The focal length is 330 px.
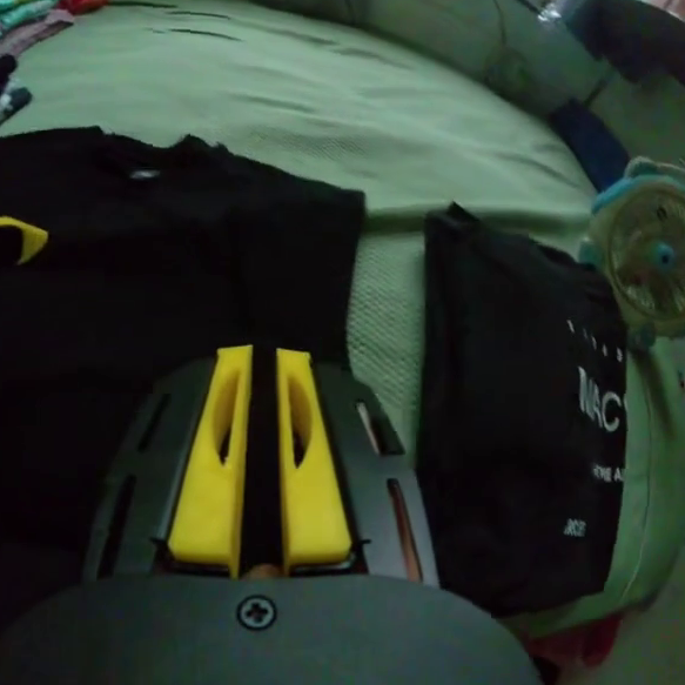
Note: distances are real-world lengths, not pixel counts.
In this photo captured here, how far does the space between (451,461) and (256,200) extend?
0.966ft

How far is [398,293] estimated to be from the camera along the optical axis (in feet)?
1.103

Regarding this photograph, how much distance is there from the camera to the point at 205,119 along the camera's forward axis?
362 millimetres

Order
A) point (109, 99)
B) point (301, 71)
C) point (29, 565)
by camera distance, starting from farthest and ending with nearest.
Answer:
point (301, 71) > point (109, 99) > point (29, 565)

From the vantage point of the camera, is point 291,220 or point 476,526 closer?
point 476,526

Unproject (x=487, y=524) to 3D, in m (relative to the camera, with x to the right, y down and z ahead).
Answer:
(0.114, 0.130, 0.214)

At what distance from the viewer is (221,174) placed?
1.029 feet

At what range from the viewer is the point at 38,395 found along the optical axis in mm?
175

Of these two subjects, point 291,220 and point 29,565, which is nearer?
point 29,565

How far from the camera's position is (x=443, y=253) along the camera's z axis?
32.7 cm

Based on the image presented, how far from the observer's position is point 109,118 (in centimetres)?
30.9

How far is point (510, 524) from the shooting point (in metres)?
0.215

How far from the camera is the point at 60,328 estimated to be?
201 millimetres

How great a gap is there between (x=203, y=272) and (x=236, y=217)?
6.6cm

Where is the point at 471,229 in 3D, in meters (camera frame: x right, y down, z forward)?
(0.141, -0.119, 0.334)

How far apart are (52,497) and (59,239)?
23.5cm

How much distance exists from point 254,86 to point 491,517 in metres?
0.646

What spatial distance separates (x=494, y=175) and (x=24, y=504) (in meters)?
0.806

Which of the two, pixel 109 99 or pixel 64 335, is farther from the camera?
pixel 109 99

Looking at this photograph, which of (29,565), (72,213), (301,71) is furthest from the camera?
(301,71)

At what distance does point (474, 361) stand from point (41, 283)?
38.6 cm

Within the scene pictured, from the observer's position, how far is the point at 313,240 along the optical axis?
1.015 ft

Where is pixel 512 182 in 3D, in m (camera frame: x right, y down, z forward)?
(0.356, -0.318, 0.593)
